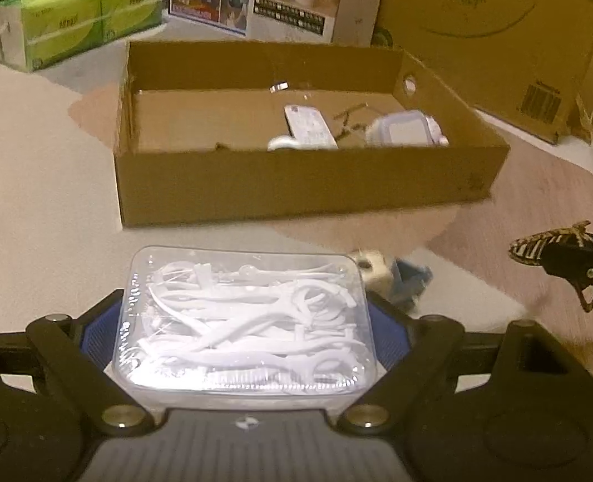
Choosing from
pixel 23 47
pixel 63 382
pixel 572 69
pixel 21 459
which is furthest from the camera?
pixel 572 69

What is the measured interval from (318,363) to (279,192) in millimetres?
188

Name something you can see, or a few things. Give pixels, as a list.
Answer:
- clear plastic box [245,321]

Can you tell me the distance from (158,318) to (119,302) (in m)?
0.014

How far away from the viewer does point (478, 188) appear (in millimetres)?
371

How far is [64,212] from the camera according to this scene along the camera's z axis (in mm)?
279

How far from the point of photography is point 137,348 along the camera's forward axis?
0.117 m

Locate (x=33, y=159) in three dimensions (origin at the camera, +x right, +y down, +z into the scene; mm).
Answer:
(-234, -69, 312)

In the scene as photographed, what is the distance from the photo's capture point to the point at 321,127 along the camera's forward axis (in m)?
0.394

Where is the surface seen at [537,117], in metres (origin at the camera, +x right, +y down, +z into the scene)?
(0.356, -0.166, 0.511)

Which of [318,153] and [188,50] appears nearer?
[318,153]

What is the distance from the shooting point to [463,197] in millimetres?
371

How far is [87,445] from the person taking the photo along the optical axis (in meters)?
0.052

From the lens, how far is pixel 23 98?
37.7 cm

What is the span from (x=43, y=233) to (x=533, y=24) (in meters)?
0.604

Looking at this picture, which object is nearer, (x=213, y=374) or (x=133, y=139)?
(x=213, y=374)

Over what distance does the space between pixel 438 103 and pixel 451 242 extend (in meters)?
0.184

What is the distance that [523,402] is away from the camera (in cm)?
6.3
